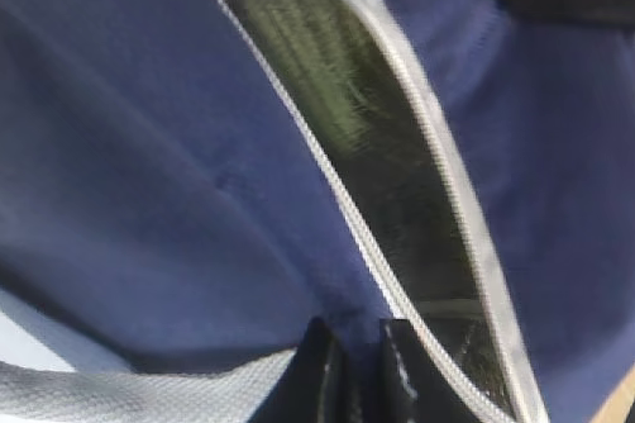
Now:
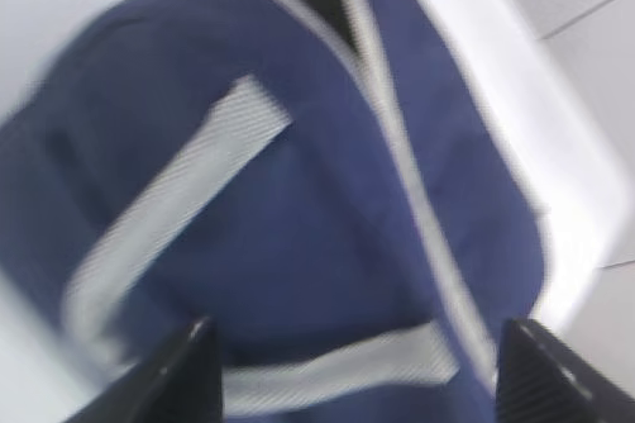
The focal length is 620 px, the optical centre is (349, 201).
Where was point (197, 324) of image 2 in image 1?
on the gripper
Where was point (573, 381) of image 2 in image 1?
on the gripper
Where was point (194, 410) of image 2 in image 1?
on the gripper
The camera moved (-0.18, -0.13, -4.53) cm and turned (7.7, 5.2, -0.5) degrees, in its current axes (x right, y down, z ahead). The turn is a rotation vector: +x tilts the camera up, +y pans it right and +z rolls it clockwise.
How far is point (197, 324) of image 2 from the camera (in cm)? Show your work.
Match in image 1: it moves with the camera, so can't triangulate
Depth ≈ 11.3 cm
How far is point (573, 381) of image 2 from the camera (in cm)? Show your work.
Match in image 1: it moves with the camera, so can't triangulate
Depth ≈ 9.1 cm
